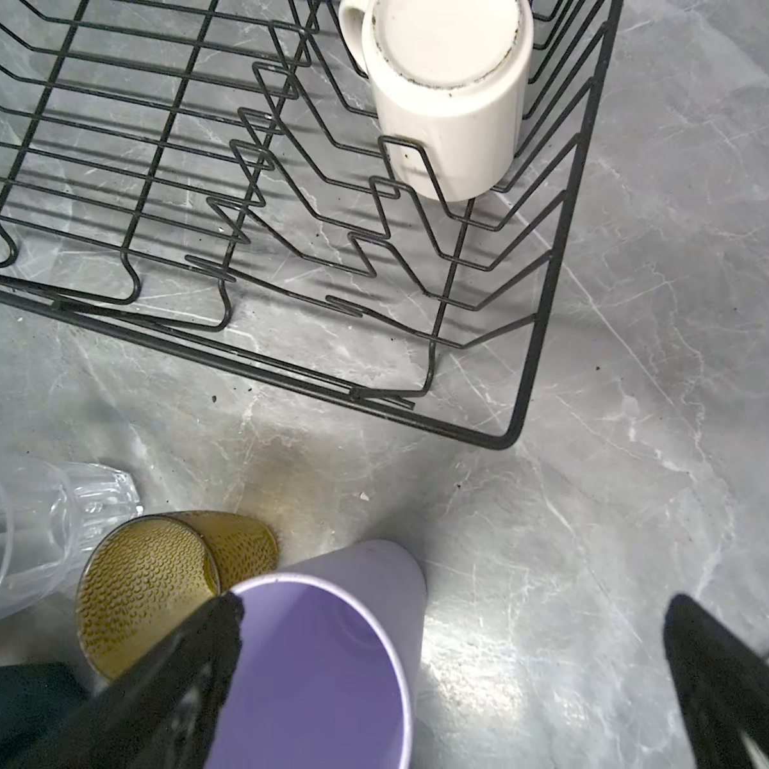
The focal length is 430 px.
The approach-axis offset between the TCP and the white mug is 17.6 centimetres.
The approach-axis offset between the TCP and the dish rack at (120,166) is 30.6 centimetres.
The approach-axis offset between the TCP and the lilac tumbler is 5.8 centimetres.
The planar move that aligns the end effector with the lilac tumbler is 5.8 centimetres to the left and 13.4 centimetres down.
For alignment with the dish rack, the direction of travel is left.
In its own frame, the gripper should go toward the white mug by 0.2 centimetres to the right and 12.0 centimetres up.
